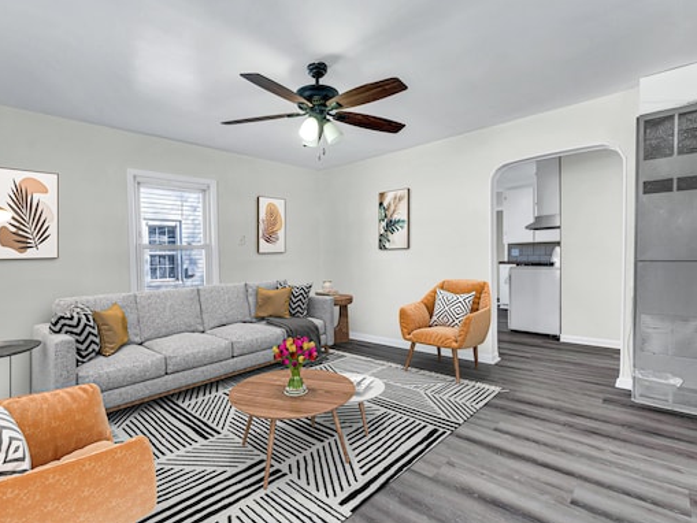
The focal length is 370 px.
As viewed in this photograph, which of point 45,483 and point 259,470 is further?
point 259,470

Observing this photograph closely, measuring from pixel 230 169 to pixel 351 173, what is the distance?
178 cm

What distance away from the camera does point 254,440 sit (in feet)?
8.10

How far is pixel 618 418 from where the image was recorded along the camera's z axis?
9.51ft

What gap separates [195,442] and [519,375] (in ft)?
10.3

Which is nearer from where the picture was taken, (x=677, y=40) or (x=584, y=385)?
(x=677, y=40)

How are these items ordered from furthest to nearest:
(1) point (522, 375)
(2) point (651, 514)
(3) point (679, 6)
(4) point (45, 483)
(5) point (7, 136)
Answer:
(1) point (522, 375), (5) point (7, 136), (3) point (679, 6), (2) point (651, 514), (4) point (45, 483)

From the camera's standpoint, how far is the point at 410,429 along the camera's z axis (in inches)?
105

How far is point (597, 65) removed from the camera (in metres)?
2.84

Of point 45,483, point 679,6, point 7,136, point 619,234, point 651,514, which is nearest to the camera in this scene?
point 45,483

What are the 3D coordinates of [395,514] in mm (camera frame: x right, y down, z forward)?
(222, 1243, 1810)

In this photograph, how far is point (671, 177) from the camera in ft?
9.80

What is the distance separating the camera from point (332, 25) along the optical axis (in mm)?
2151

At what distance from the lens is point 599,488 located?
206 centimetres

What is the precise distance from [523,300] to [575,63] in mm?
3737

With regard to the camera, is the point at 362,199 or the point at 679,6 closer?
the point at 679,6

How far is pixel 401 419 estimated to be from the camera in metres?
2.83

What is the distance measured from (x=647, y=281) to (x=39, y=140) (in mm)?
5357

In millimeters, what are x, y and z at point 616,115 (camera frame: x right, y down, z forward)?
(2341, -1278, 3407)

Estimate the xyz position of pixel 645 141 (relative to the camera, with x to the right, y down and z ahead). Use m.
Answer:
(2.34, -0.95, 3.08)

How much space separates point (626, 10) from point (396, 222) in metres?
3.11

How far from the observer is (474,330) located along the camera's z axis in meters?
3.69

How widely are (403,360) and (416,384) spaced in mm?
800
